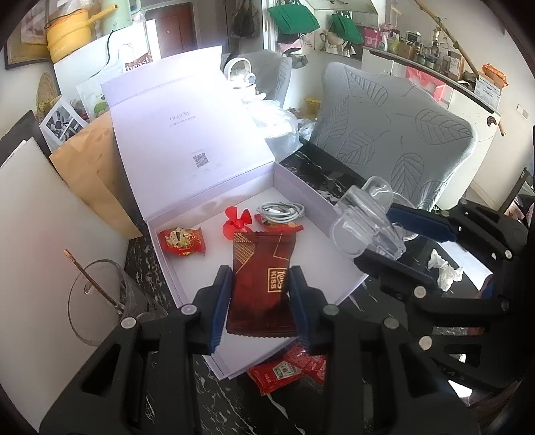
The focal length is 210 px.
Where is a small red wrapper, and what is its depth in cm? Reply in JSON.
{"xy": [183, 242], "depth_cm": 26.7}
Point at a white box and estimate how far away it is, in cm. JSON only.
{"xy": [158, 142], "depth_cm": 27.2}
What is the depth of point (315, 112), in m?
2.110
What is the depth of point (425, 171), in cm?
35.4
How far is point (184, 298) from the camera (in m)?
0.220
